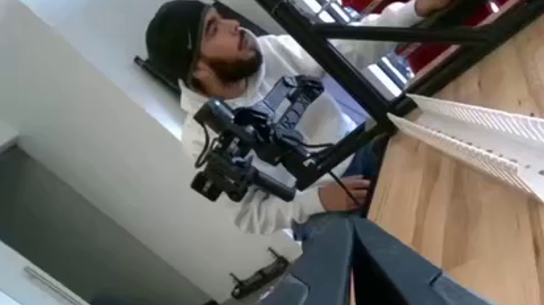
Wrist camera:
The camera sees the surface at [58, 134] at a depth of 92.5 inches.
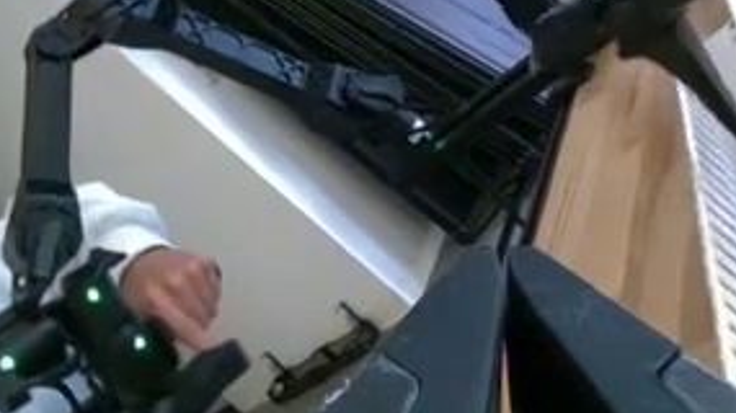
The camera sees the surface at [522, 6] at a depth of 31.0 inches.
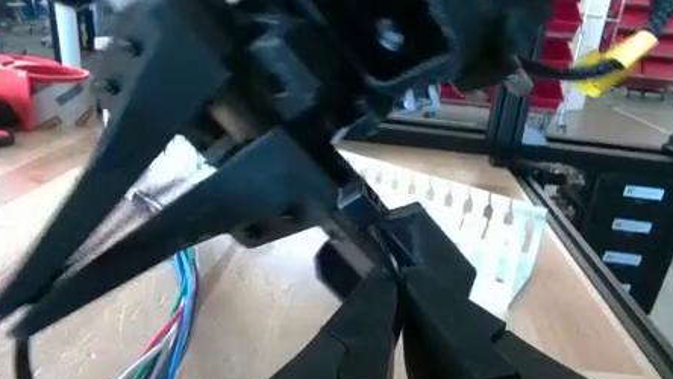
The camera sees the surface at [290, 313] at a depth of 10.1 inches.
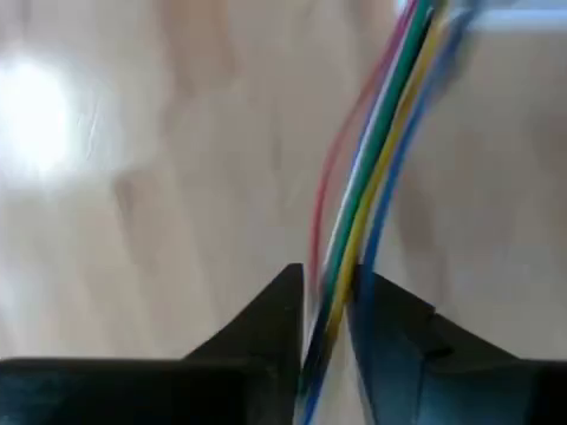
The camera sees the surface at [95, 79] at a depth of 7.3 inches.
